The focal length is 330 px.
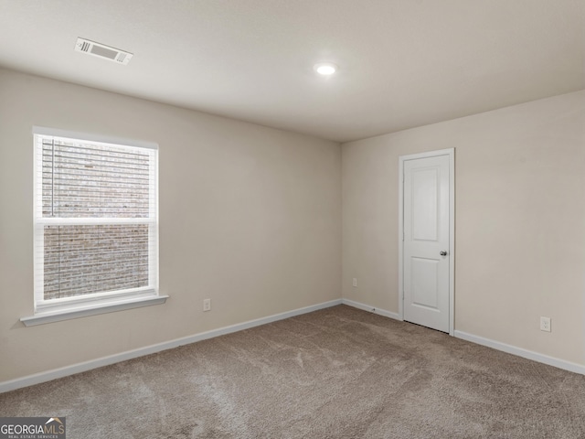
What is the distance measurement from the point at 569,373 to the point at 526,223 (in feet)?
4.34

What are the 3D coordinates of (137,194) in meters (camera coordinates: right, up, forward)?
(-1.50, 0.24, 3.21)

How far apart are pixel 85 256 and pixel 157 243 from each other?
2.01 ft

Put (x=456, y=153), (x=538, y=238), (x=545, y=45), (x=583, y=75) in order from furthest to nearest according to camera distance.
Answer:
(x=456, y=153)
(x=538, y=238)
(x=583, y=75)
(x=545, y=45)

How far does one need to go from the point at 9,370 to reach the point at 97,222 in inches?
50.2

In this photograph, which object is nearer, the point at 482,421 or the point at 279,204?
the point at 482,421

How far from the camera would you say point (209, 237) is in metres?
3.63

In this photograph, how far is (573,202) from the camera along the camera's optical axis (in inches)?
113

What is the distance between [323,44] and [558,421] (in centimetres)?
289

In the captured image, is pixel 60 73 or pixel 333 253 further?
pixel 333 253

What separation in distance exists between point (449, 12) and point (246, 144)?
257 cm

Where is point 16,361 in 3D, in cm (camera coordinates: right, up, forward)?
(-213, -110, 257)

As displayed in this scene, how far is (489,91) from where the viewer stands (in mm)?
2852

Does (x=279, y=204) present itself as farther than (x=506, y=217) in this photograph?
Yes

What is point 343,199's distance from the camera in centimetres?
504

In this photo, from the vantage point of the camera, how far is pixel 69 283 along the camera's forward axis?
285 centimetres

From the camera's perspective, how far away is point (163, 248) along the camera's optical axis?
3.29m

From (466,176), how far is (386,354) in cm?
206

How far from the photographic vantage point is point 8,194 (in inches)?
99.7

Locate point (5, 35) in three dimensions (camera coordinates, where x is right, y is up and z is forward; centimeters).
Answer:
(-174, 112, 202)

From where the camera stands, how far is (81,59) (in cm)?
234

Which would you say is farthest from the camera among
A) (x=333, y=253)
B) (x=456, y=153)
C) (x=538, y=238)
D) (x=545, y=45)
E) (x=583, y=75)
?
(x=333, y=253)

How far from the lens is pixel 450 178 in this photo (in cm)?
374
